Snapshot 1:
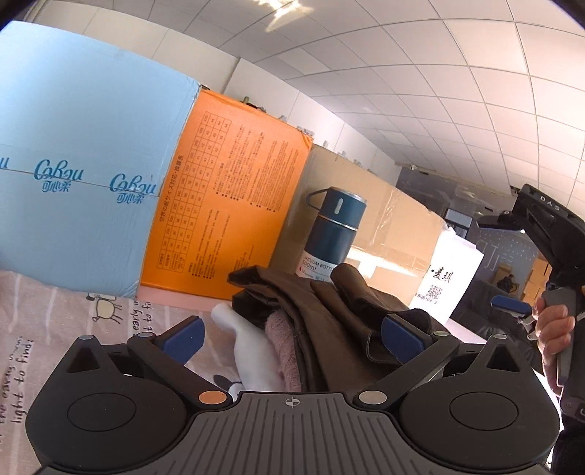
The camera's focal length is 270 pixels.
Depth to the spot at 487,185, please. Around 406.6 centimetres.
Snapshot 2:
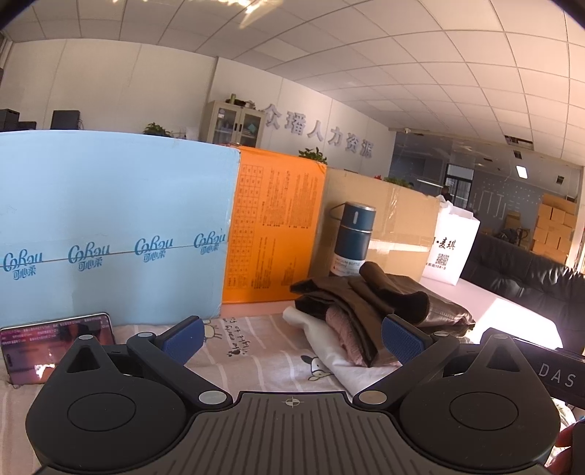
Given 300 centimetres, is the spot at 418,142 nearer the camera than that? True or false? false
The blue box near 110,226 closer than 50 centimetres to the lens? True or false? true
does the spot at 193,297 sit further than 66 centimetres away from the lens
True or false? false
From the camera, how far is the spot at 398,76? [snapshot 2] Looks like 284.1 centimetres.
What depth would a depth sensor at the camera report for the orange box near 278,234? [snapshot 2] Roughly 49.8 centimetres.
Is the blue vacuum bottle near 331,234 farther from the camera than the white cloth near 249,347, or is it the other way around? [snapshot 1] The blue vacuum bottle, I'd say.
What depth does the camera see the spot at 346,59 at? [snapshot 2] The depth is 277.3 centimetres.
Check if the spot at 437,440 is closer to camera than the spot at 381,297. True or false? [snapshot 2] true
